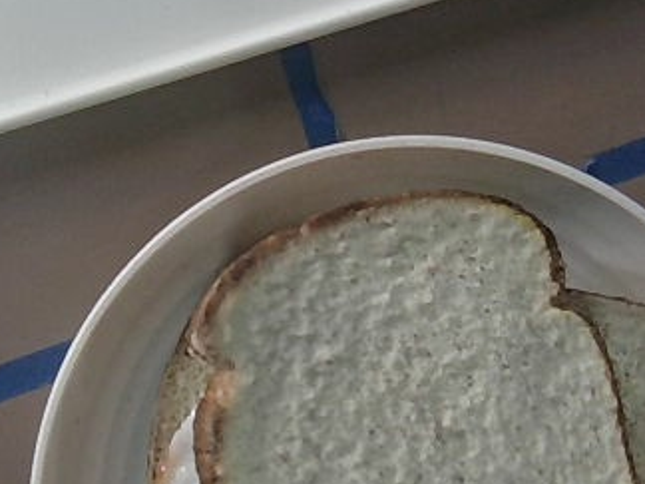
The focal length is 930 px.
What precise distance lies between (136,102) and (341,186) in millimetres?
67

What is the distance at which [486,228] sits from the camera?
0.23 m

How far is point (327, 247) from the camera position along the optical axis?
0.729 ft

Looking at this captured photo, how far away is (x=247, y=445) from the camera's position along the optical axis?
212mm

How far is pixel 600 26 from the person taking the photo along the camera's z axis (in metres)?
0.27

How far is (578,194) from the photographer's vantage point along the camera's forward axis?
23.9 cm

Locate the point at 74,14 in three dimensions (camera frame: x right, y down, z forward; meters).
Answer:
(-0.070, -0.064, 0.265)

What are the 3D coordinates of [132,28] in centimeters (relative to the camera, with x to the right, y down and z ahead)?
(-5.3, -6.0, 26.5)

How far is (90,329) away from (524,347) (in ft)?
0.36

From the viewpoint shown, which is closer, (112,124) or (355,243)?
(355,243)

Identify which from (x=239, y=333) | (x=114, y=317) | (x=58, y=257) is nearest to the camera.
(x=239, y=333)

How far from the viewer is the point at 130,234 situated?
10.42 inches

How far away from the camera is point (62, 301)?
0.26 meters

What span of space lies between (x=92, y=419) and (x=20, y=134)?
8.5 cm

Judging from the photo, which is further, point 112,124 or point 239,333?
point 112,124

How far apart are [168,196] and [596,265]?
120 mm

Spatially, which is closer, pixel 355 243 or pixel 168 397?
pixel 355 243

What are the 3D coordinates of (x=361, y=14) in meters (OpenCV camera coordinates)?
(0.011, -0.063, 0.261)

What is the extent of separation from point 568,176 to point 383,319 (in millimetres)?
61

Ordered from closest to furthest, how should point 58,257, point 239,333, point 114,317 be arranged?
point 239,333 → point 114,317 → point 58,257

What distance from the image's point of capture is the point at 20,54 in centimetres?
26.4

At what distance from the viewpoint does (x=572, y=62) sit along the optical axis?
268 mm

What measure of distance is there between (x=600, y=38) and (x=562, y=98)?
2.0cm
